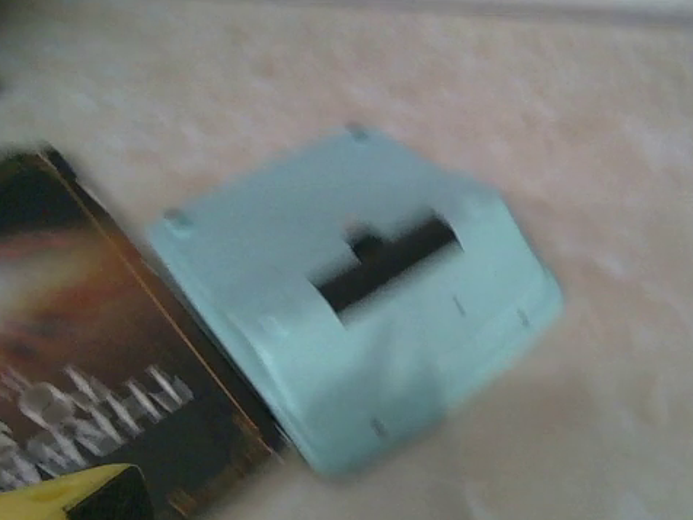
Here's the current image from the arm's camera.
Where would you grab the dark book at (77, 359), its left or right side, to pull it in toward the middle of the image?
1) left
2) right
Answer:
2)
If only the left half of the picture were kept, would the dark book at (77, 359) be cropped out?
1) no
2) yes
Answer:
1)
